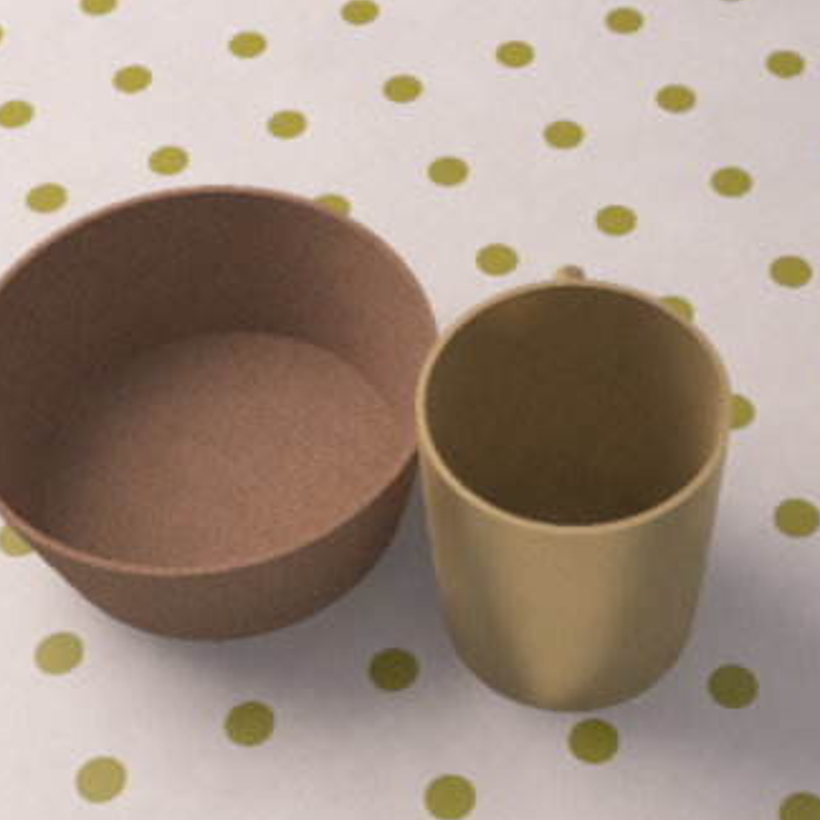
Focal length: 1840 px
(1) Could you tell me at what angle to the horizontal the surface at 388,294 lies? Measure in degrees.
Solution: 79°
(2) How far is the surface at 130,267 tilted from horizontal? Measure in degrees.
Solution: 78°
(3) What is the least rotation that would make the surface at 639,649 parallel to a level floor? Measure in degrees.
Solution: 88°
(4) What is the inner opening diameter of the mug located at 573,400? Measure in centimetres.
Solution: 8.1 cm
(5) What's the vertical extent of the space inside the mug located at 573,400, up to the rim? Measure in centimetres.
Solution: 10.1 cm
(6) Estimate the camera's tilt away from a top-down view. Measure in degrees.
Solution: 37°
